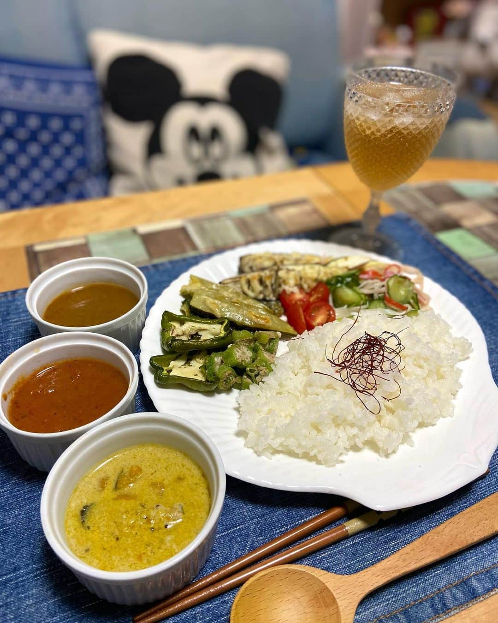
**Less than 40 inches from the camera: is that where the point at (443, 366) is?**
Yes.

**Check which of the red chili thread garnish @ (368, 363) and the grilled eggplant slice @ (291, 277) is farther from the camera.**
grilled eggplant slice

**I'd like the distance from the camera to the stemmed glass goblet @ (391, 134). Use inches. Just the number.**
19.0

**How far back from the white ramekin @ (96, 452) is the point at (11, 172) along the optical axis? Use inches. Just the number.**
14.7

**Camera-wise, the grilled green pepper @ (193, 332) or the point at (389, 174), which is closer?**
grilled green pepper @ (193, 332)

